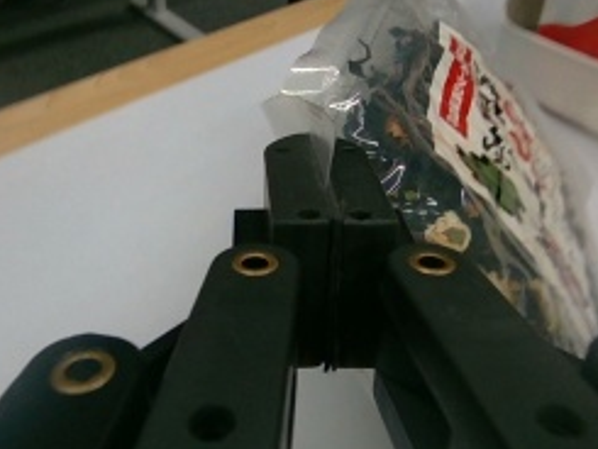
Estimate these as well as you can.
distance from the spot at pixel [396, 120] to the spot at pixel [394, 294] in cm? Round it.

About 8cm, straight-line.

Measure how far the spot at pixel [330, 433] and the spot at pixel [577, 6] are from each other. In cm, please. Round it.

Estimated: 31cm.

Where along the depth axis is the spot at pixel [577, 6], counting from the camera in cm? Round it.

Close to 34cm.

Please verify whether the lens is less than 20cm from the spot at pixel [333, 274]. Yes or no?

yes

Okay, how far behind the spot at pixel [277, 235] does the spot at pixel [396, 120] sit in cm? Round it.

Close to 6cm.

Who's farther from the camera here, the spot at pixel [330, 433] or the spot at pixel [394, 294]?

The spot at pixel [330, 433] is the more distant one.

